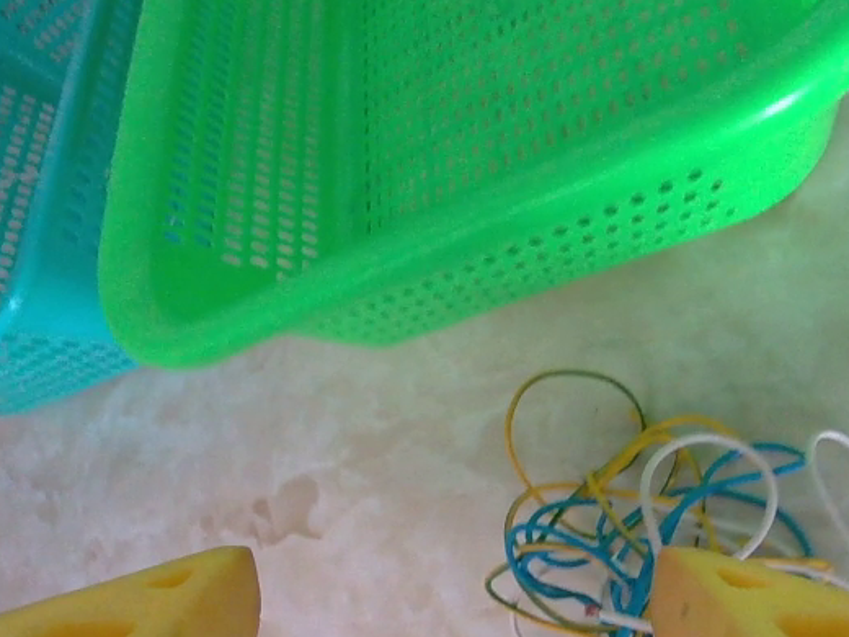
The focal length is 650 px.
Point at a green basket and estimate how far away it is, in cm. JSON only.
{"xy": [384, 141], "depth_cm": 31.0}
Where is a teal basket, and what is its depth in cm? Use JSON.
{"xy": [30, 69], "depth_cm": 51.4}
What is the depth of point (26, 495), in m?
0.402
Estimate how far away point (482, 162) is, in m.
0.269
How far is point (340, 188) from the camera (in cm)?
30.9
